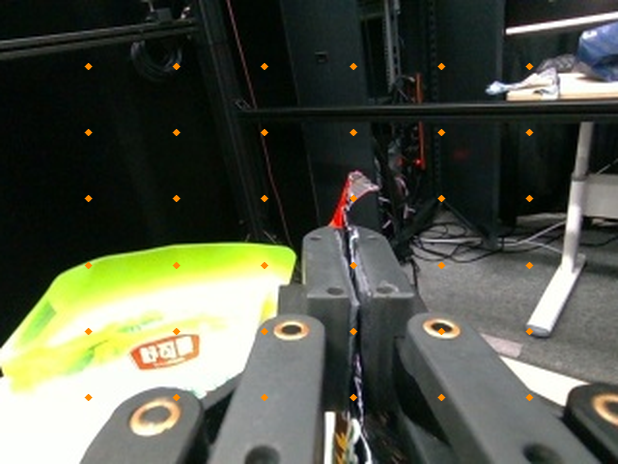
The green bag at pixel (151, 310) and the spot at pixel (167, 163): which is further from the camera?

The spot at pixel (167, 163).

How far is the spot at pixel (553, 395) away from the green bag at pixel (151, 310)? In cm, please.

About 33.6 centimetres.

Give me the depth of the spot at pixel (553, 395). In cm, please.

About 35.7 centimetres.

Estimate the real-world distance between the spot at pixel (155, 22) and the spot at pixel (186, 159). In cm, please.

About 40.4 centimetres.

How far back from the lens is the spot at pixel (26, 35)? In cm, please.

About 97.3 centimetres.

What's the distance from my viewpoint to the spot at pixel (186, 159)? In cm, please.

About 136.1 centimetres.

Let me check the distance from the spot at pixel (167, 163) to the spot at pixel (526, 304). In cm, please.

About 126.2 centimetres.

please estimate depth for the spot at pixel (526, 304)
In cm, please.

About 140.1 centimetres.

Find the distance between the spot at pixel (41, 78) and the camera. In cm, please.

About 101.2 centimetres.

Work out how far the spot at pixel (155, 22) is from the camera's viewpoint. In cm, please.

About 118.7 centimetres.

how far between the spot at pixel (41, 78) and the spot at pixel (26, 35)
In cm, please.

About 9.5 centimetres.

